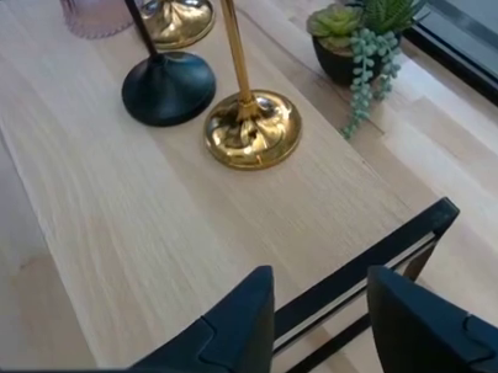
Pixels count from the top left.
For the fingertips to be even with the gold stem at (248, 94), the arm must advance 0.162 m.
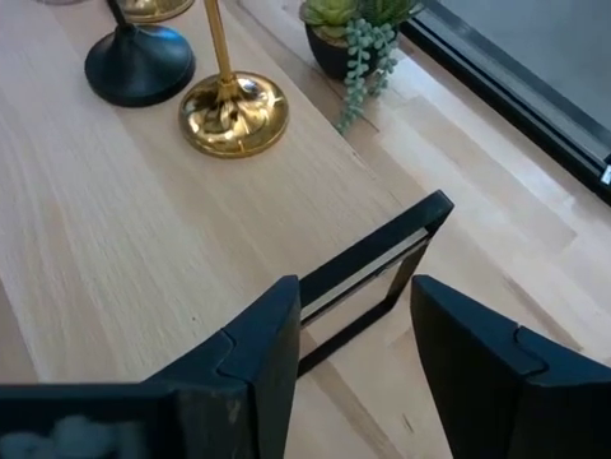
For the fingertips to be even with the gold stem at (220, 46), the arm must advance 0.135 m.
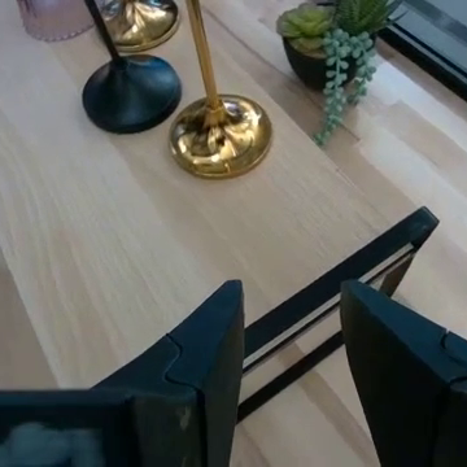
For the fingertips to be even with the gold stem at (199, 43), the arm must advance 0.134 m.
